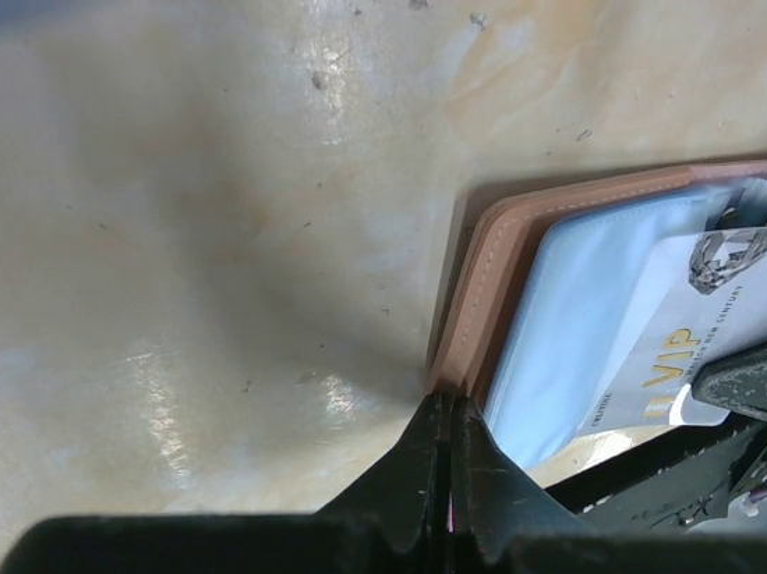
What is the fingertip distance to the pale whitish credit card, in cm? Around 9 cm to the pale whitish credit card.
